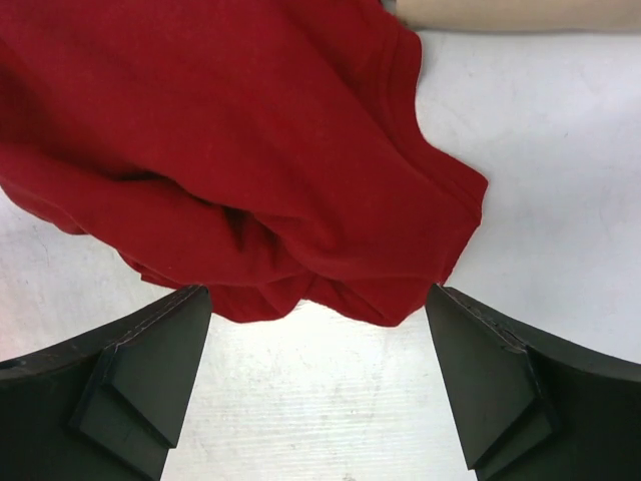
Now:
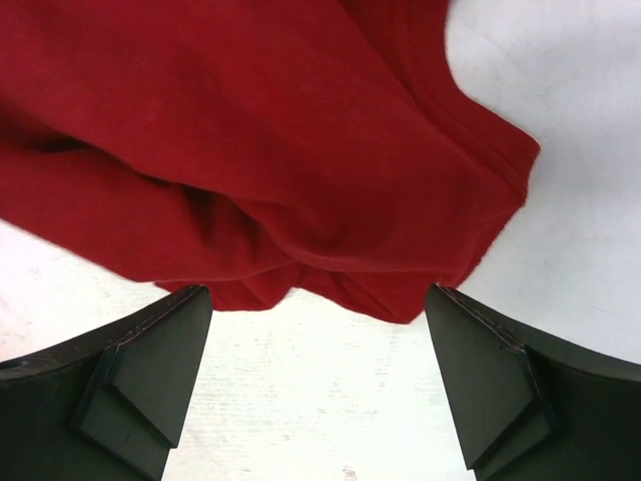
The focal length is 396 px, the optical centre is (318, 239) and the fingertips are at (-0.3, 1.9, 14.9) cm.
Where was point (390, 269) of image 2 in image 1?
[380, 274]
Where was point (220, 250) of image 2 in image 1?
[248, 258]
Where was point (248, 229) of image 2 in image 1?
[270, 242]
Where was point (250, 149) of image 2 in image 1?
[279, 180]
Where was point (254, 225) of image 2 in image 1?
[275, 239]
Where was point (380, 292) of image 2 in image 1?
[373, 298]
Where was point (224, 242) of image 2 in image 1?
[251, 251]
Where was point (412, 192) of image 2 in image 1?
[394, 212]
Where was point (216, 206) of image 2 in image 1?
[247, 224]
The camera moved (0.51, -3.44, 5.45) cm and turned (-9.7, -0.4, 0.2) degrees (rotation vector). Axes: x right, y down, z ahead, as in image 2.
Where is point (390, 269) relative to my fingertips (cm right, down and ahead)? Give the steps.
Match in image 1: (380, 274)
Lens distortion: small
Corrected for the turn = (380, 274) rotated by (9.7, 0.4, -0.2) degrees = (383, 207)
Shift in y = 207 - 269 = -62 px
Pixels from centre = 207 - 239 = -32 px
Depth = (focal length * move down - pixels from centre * move ahead) / shift = (396 * (-3.44) - (-32) * 5.45) / (-62) = (-1362.24 - (-174.4)) / (-62) = -1187.84 / (-62) = 19.2 cm
Right of the camera = (x - centre x) * depth / focal length = (390 - 318) * 19.2 / 396 = 3.5 cm
Down from the camera = (y - centre y) * depth / focal length = (269 - 239) * 19.2 / 396 = 1.5 cm
Offset = (right, down, depth) - fingertips = (3.5, 1.5, 19.2) - (-0.3, 1.9, 14.9) = (3.8, -0.4, 4.3) cm
Between the fingers? no
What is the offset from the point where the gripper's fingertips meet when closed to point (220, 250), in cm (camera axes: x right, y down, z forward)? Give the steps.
Match in image 1: (248, 258)
Lens distortion: small
Corrected for the turn = (248, 258) rotated by (9.7, 0.4, -0.2) degrees = (250, 191)
Shift in y = 191 - 250 = -59 px
Pixels from centre = 191 - 239 = -48 px
Depth = (focal length * move down - pixels from centre * move ahead) / shift = (396 * (-3.44) - (-48) * 5.45) / (-59) = (-1362.24 - (-261.6)) / (-59) = -1100.64 / (-59) = 18.7 cm
Right of the camera = (x - centre x) * depth / focal length = (220 - 318) * 18.7 / 396 = -4.6 cm
Down from the camera = (y - centre y) * depth / focal length = (250 - 239) * 18.7 / 396 = 0.5 cm
Offset = (right, down, depth) - fingertips = (-4.6, 0.5, 18.7) - (-0.3, 1.9, 14.9) = (-4.3, -1.4, 3.8) cm
Between the fingers? no
